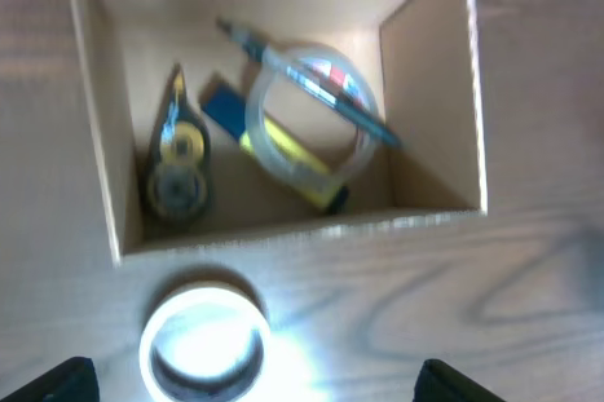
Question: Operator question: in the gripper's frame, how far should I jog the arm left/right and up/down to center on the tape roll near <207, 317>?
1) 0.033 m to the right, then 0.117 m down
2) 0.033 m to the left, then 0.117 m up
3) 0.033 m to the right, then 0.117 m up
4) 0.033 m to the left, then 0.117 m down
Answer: 4)

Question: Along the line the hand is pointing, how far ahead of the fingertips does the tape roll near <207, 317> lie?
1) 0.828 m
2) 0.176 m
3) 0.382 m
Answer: 2)

